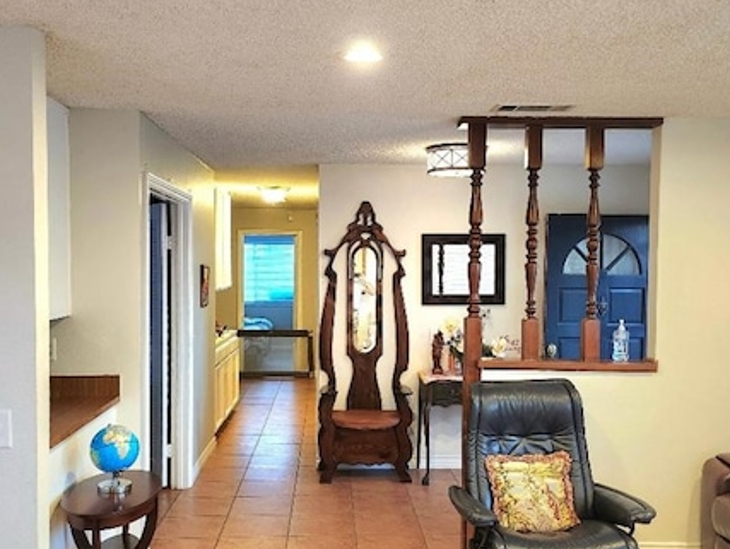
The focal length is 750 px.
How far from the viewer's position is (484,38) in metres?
2.67

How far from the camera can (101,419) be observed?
3.78 m

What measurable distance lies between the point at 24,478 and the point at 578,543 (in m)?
2.28

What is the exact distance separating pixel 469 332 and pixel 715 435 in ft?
4.91

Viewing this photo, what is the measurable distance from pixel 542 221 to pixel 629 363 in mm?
2232

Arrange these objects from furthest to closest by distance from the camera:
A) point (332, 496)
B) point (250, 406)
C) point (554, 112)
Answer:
point (250, 406) > point (332, 496) > point (554, 112)

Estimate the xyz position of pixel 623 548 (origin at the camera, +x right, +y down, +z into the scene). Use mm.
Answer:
(1146, 1214, 3247)

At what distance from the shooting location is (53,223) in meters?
3.73

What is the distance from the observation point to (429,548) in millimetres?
4269

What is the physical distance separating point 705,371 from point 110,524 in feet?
10.4

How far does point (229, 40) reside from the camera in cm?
273

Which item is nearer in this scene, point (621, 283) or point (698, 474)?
point (698, 474)

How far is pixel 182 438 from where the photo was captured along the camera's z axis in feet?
17.4

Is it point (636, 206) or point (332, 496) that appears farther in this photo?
point (636, 206)

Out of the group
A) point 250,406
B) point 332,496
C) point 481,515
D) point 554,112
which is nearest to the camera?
point 481,515

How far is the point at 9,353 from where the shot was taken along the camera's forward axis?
2582 mm

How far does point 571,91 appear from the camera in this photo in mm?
3467

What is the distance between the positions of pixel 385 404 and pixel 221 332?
268 centimetres

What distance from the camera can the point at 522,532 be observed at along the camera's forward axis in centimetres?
350

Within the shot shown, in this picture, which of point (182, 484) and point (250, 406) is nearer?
point (182, 484)

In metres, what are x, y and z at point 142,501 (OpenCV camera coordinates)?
(-0.90, 0.92, 3.02)

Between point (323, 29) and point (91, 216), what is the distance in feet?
6.51

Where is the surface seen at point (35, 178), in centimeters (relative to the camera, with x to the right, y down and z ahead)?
(-113, -33, 262)
